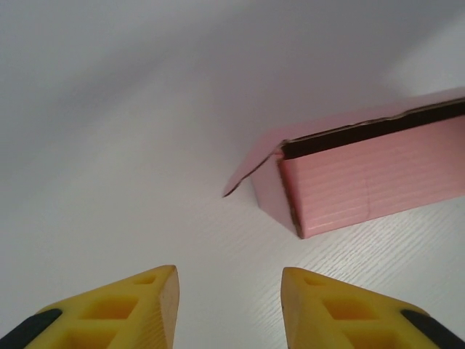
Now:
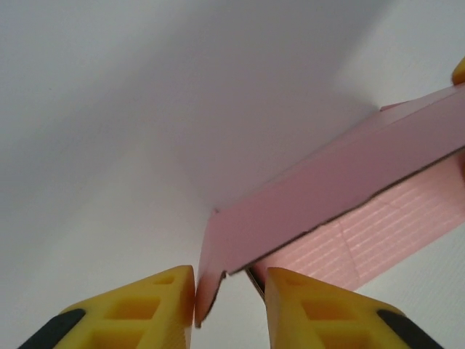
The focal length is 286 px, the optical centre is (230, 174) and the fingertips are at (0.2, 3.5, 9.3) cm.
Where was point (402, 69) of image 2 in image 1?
[445, 77]
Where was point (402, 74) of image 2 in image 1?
[444, 82]
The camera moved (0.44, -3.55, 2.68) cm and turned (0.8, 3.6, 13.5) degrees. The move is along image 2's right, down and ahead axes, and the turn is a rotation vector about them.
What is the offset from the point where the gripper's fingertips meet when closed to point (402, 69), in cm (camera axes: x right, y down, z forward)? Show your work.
Match in image 1: (445, 77)
Lens distortion: small
With the camera's turn undone = (445, 77) rotated by (-0.8, -3.6, -13.5) degrees = (391, 42)
Parallax in y = 42 - 69 = -27 px
Pixels from centre = 42 - 174 = -132 px
Depth = (focal length * move down - pixels from centre * move ahead) / parallax = (286 * (-3.55) - (-132) * 2.68) / (-27) = (-1015.3 - (-353.76)) / (-27) = -661.54 / (-27) = 24.5 cm
Right of the camera ≈ 15.0 cm
Down from the camera ≈ -9.1 cm
Offset = (right, down, depth) - fingertips = (15.0, -9.1, 24.5) - (0.2, 3.5, 9.3) = (14.8, -12.6, 15.2) cm
Between the fingers? no
